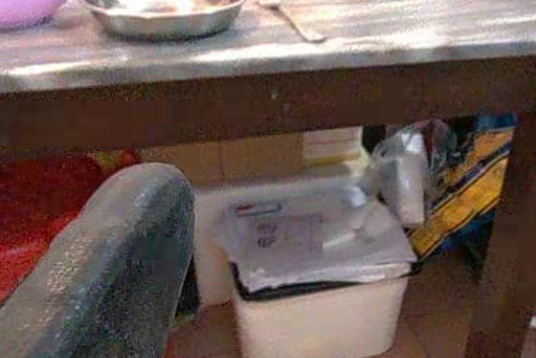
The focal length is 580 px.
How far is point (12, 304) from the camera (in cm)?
6.3
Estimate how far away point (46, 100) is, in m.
0.50
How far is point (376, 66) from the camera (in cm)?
55.1
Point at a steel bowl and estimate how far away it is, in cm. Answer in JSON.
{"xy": [176, 2], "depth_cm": 62.0}
